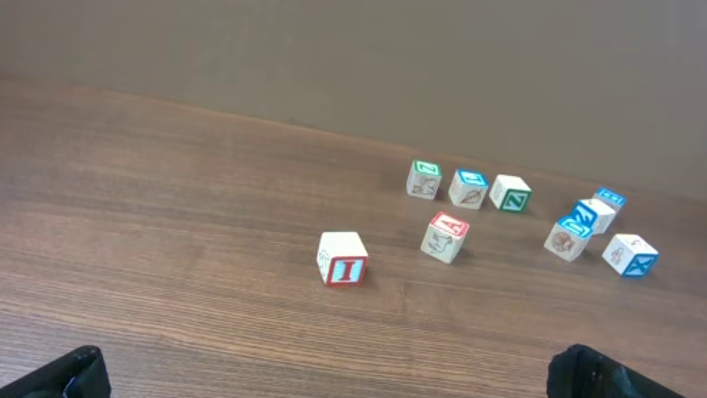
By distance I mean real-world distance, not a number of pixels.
Measured point to point, the spot at pixel (694, 30) and the spot at pixel (322, 10) are 441 mm apart.
Relative to the camera, the spot at pixel (269, 76) sits at a depth of 588 mm.
As for the spot at pixel (322, 10) and the spot at pixel (22, 172), the farther away is the spot at pixel (322, 10).
